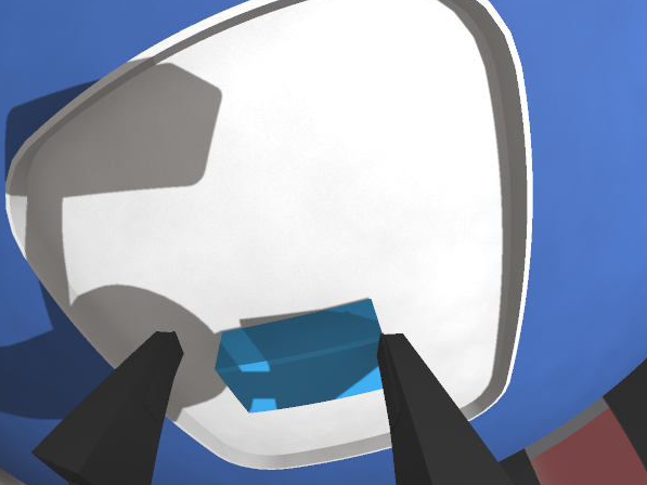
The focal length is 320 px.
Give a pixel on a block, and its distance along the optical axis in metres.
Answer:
(302, 358), 0.109 metres

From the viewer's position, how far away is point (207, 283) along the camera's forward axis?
0.118m

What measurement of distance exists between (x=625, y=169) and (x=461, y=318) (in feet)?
0.408

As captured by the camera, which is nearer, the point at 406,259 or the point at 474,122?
the point at 474,122

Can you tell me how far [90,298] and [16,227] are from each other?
0.157 feet

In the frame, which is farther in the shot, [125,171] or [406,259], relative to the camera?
[406,259]

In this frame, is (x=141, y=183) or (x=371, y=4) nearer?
(x=371, y=4)

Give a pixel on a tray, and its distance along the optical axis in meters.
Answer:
(295, 200), 0.105 meters

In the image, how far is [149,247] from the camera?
0.354ft

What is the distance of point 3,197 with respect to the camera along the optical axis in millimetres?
91

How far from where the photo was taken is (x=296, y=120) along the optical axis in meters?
0.092

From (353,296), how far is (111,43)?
0.131 meters

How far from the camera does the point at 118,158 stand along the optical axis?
0.296 ft

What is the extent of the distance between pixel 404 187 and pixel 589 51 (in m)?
0.107

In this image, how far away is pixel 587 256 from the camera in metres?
0.136

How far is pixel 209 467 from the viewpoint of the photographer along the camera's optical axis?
218mm

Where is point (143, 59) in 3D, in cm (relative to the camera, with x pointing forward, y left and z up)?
(6.7, 4.9, 5.1)

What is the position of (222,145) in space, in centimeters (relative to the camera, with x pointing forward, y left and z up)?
(9.3, 3.2, 3.1)

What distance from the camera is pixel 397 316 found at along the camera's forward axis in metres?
0.135
